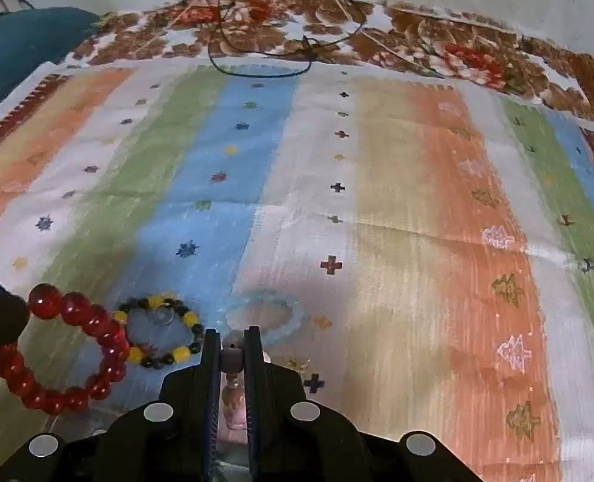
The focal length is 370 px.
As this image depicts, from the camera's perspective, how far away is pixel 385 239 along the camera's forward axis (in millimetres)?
368

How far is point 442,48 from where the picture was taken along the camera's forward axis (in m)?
0.703

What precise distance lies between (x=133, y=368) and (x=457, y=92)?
0.685m

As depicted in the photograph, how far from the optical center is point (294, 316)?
0.309 m

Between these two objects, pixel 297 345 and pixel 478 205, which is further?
pixel 478 205

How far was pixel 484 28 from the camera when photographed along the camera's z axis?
75.1cm

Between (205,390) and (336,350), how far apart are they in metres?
0.218

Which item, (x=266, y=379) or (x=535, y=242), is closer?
(x=266, y=379)

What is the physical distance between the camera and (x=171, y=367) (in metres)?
0.273

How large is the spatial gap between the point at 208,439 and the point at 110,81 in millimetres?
757

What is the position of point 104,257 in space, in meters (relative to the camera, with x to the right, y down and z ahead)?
(-0.197, 0.016, 0.343)

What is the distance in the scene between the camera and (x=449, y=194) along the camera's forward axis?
42.3 centimetres

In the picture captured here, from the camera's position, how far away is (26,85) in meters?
0.634

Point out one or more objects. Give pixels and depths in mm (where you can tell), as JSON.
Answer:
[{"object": "red bead bracelet", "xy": [71, 360]}, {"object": "striped cloth", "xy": [419, 222], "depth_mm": 388}]

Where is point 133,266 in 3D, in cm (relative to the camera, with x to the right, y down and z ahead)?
(-16.0, 2.5, 33.9)

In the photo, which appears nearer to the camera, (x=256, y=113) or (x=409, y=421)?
(x=409, y=421)

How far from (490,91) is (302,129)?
17.37 inches

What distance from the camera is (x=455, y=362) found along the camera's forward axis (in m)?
0.285
